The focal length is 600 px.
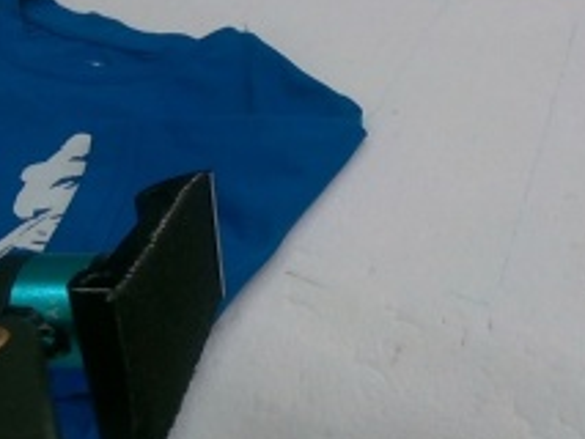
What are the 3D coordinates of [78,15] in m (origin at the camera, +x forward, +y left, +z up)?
(0.329, 0.113, 0.110)

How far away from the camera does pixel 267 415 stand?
0.537 feet

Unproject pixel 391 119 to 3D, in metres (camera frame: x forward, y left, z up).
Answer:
(0.255, -0.043, 0.043)

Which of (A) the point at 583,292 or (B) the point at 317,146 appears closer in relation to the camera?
(A) the point at 583,292

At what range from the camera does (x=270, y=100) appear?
0.836 ft

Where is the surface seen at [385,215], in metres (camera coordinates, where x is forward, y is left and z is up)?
(0.214, -0.034, 0.002)

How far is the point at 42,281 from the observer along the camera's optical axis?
84 millimetres

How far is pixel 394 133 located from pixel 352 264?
0.246 ft

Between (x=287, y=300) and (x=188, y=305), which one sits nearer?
(x=188, y=305)

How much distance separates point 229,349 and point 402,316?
2.10 inches

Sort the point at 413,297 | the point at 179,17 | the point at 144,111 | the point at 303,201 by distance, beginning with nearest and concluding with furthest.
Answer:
the point at 413,297 → the point at 303,201 → the point at 144,111 → the point at 179,17

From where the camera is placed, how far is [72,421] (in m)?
0.161

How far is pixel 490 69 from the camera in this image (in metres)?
0.279

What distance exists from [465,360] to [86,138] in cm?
17.3

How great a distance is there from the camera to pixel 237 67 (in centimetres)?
27.0

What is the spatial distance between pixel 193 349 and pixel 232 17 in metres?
0.266

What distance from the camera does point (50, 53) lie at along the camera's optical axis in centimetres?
30.4

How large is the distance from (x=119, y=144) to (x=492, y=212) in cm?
14.8

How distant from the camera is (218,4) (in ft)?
1.122

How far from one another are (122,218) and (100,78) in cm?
9.7

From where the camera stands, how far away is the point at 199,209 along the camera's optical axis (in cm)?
10.3

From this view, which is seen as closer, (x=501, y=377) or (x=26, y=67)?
(x=501, y=377)

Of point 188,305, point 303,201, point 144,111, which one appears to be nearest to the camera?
point 188,305
